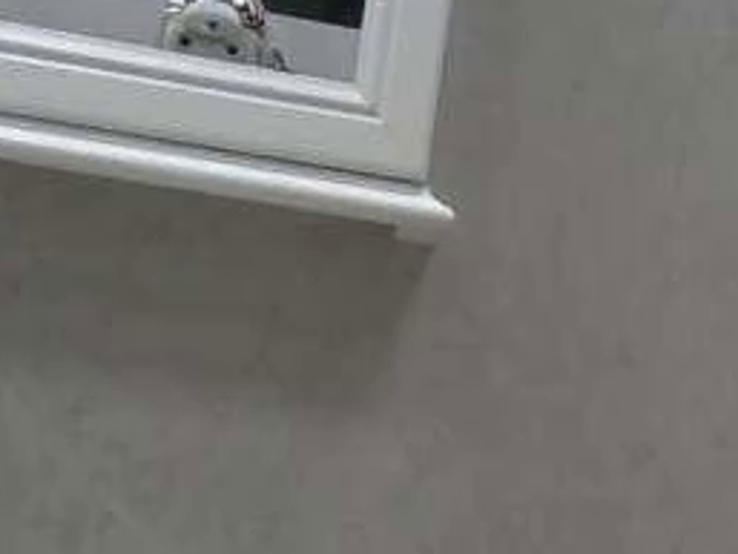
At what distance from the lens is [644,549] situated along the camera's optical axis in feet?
2.43

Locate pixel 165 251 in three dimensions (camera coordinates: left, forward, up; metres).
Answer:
(0.127, 0.742, 0.014)

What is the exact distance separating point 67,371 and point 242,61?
0.23 meters

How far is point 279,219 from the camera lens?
2.431 ft

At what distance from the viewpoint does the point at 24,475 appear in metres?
0.74

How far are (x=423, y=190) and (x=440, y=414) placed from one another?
0.555 ft

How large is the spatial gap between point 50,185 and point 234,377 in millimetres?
163

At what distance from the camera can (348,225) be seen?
2.433 feet

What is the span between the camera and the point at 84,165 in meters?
0.64

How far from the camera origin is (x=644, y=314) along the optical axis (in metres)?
0.74

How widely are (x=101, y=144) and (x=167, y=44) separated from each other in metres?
0.08

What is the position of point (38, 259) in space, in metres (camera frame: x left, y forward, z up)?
(0.205, 0.742, 0.008)

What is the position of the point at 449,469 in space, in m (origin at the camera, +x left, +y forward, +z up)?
(-0.054, 0.744, -0.129)

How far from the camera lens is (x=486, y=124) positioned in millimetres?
735

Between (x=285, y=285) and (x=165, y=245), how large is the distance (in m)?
0.08

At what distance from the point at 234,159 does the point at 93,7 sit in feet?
0.41

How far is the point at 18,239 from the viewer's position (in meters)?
0.74

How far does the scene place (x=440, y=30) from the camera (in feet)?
2.12
